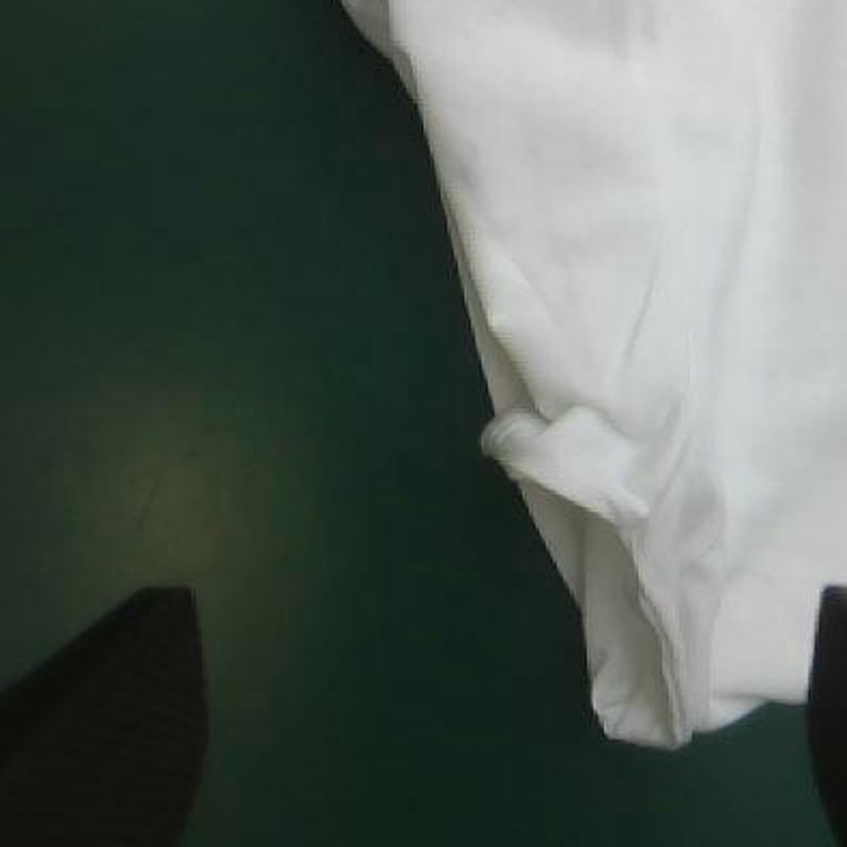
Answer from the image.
the cloth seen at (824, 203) vertical offset from gripper line, end-effector frame: 0.02 m up
depth to the cloth: 0.27 m
the cloth horizontal side vs hand: Right
